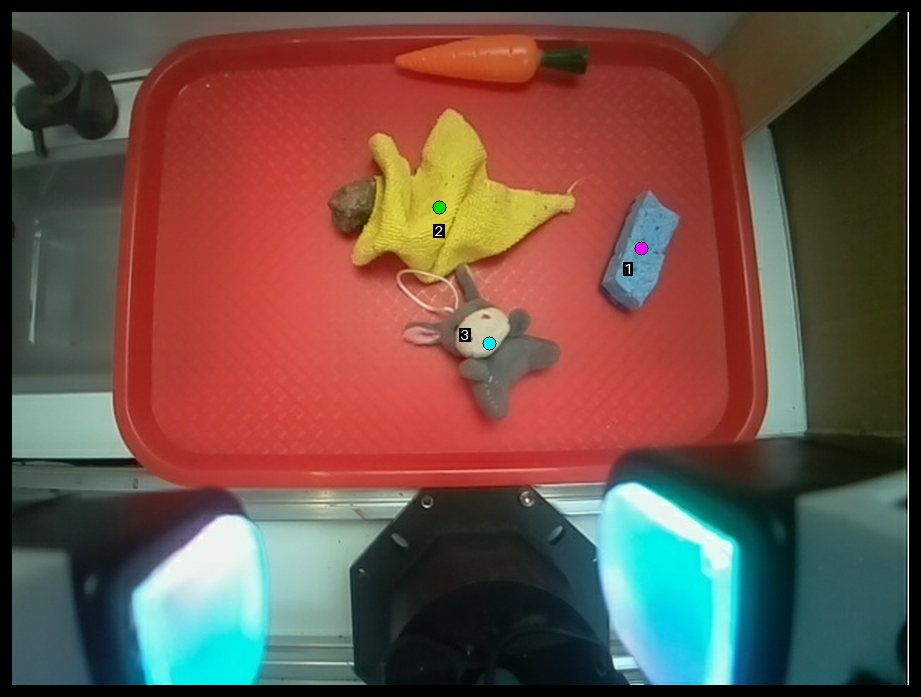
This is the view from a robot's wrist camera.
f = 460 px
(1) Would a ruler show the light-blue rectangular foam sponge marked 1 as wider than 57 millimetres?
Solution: no
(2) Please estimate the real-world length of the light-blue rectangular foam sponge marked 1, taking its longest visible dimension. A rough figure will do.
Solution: ~73 millimetres
